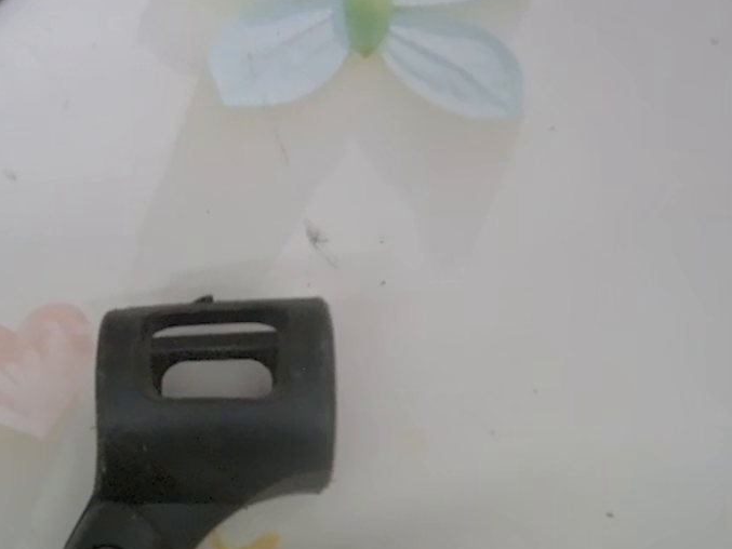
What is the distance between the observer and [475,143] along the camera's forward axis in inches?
8.25

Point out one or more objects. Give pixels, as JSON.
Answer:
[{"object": "clip", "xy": [215, 396]}]

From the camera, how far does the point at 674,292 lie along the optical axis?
19.8cm

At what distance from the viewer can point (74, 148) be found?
0.613 ft

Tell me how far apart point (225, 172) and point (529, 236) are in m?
0.08

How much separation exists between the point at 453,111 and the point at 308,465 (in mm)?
111

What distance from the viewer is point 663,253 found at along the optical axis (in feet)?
0.67

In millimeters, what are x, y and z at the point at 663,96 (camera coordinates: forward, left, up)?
(227, -72, 40)

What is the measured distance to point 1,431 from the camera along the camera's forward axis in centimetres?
14.7

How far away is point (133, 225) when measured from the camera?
179 millimetres

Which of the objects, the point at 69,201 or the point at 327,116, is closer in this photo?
the point at 69,201

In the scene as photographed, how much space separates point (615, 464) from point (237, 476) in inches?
3.40

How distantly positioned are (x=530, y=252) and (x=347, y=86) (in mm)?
63

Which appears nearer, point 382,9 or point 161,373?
point 161,373

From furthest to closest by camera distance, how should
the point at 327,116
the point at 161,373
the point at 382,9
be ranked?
the point at 382,9 > the point at 327,116 > the point at 161,373

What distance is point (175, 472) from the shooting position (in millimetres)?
128

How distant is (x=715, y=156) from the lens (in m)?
0.22

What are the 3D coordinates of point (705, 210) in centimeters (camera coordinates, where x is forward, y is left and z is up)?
(21.1, -7.8, 1.2)
